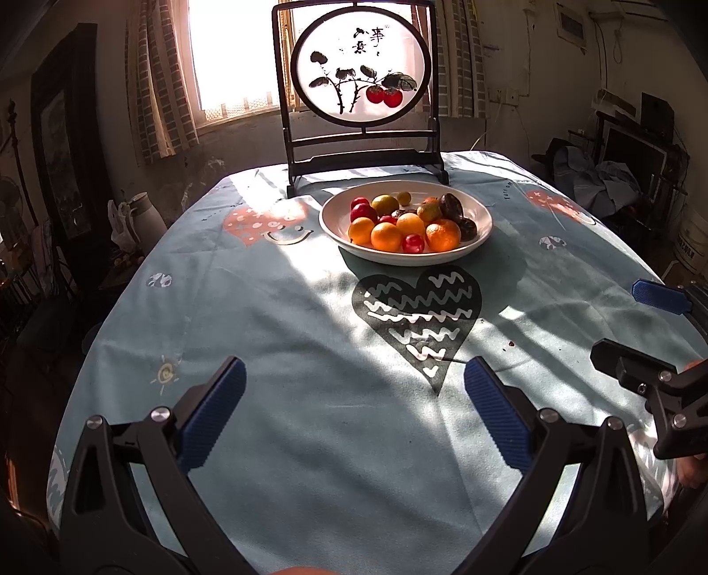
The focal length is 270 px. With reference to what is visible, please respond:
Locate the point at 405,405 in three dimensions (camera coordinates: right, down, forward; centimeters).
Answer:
(4.0, 9.9, 19.7)

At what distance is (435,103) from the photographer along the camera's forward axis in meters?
0.506

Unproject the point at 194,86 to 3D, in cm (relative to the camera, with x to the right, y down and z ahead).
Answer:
(-76.2, -93.0, 88.0)

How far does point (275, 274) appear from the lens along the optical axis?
0.337 m

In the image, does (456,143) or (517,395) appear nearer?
(517,395)

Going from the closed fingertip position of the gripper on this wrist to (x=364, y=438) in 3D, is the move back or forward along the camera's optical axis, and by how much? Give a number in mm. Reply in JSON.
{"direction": "forward", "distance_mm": 47}

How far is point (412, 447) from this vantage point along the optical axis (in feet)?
0.552

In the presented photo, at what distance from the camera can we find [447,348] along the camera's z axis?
23.7cm

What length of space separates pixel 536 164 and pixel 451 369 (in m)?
1.385

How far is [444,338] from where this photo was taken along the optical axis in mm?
248

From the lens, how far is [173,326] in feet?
0.895

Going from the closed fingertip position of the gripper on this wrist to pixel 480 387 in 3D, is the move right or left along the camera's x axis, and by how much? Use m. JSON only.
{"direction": "right", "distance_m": 0.049}

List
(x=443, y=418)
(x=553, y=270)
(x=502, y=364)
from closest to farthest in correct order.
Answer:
(x=443, y=418) → (x=502, y=364) → (x=553, y=270)

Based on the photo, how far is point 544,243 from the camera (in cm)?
34.2

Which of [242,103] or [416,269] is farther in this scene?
[242,103]

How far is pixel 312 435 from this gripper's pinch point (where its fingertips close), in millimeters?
103

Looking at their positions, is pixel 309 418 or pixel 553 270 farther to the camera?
pixel 553 270

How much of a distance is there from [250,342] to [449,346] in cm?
19.5

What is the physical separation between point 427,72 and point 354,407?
0.614 metres

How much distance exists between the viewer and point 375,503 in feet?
0.446

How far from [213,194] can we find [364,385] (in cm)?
61.9

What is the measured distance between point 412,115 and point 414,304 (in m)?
1.120

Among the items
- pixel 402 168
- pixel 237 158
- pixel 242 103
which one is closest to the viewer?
pixel 402 168

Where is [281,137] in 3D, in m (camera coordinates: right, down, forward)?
(-0.324, -0.635, 1.058)

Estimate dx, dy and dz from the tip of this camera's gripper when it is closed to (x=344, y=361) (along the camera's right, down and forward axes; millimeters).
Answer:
(-9, 37, 104)

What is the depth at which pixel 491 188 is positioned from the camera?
0.513 m

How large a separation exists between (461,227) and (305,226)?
0.243 metres
